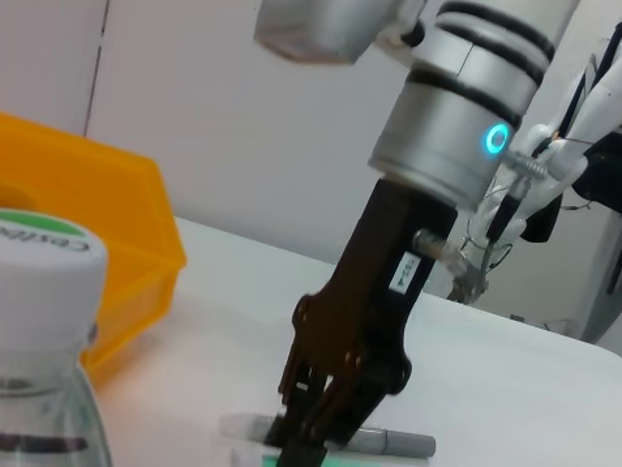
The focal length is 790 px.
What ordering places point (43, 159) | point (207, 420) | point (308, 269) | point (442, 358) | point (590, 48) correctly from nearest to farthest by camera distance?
point (207, 420) → point (43, 159) → point (442, 358) → point (308, 269) → point (590, 48)

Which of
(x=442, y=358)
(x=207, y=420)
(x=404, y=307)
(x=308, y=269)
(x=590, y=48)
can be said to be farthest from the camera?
(x=590, y=48)

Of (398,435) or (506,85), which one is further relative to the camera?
(398,435)

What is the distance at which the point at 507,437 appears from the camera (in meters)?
0.534

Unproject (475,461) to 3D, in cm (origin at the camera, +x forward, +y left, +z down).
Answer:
(49.0, -10.2, 14.1)

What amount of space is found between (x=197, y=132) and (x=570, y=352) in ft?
1.453

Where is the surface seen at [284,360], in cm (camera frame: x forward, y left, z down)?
(56.3, 1.9, 9.0)

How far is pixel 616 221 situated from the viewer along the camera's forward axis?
208.0 cm

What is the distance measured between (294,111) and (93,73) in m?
0.219

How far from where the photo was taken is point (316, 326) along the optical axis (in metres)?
0.388

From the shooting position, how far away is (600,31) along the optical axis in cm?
242.3

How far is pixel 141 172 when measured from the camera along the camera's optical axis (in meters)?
0.511

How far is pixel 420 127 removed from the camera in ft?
1.215

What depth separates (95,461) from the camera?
16.5 cm

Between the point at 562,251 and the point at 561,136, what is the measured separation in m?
0.658

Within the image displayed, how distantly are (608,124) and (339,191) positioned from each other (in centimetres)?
118.2

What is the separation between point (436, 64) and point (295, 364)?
161 millimetres

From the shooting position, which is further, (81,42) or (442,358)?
(81,42)

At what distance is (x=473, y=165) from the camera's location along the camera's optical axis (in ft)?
1.205

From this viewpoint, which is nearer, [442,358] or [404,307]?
[404,307]

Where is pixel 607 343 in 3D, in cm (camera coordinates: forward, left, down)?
(205.3, -76.8, 28.7)

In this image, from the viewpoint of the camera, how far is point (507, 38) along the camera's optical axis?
365 mm

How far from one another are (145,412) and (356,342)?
15.2 centimetres
